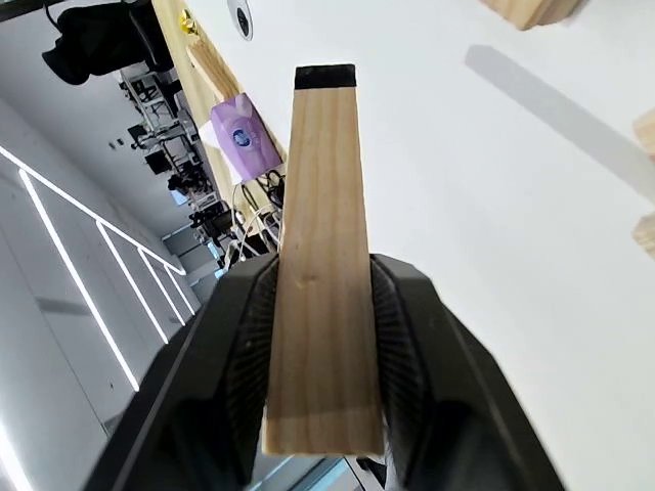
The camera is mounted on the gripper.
Would the spot at pixel (325,388) be farther from the viewpoint than the spot at pixel (573,196)? True or false? false
Say which is nearer to the lens: the spot at pixel (512,46) or the spot at pixel (297,197). The closer one is the spot at pixel (297,197).
From where the camera is, is the spot at pixel (259,44) the more distant one compared to the spot at pixel (364,411)? True or false? true
Estimate how far the spot at pixel (573,196) lies from the spot at pixel (325,388) in the physical scene. Best guess: 16.3 cm.
how far the spot at pixel (512,46) from the spot at pixel (259,44) Just about 30.1 cm.
From the camera, how far is the spot at pixel (314,395)? That's 8.0 cm.
